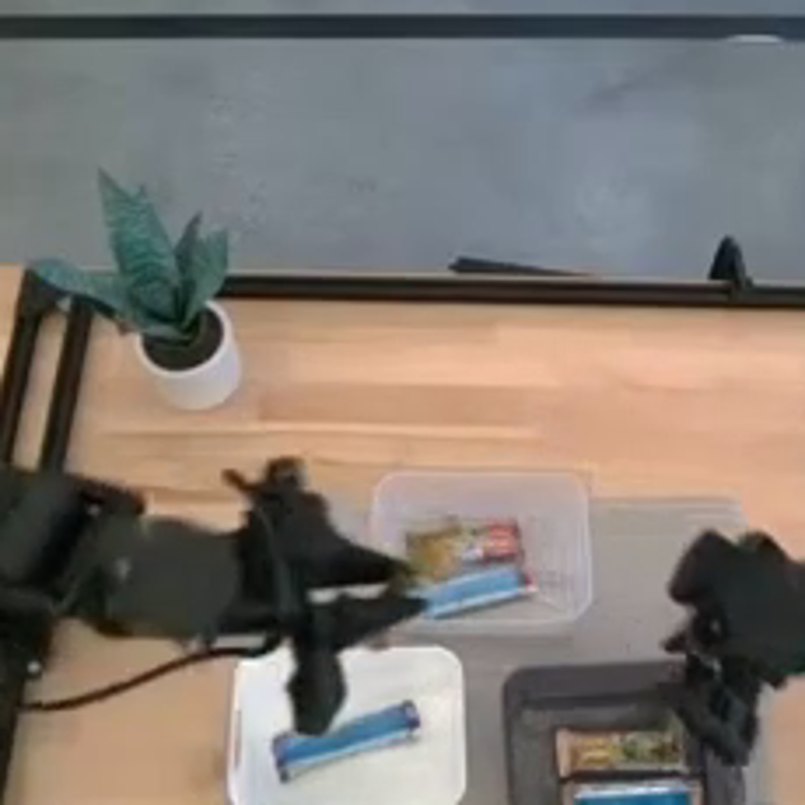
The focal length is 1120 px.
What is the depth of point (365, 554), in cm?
74.1
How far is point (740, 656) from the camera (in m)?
0.753
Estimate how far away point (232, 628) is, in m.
0.682
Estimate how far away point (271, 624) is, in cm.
69.0
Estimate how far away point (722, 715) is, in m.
0.712
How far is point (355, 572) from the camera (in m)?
0.747
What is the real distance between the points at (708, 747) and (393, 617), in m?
0.220
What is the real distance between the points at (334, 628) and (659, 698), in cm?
26.4
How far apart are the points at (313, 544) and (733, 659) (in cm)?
30.7
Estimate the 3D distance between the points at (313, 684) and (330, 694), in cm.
1.3
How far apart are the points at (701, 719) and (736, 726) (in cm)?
2.7
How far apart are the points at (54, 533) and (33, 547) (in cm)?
1.4
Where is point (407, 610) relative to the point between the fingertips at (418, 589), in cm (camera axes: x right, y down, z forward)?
-0.6, 1.2, -1.8
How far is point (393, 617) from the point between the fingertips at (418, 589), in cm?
3.0
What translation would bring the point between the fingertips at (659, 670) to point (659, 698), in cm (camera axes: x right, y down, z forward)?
-0.5, 1.5, -2.8
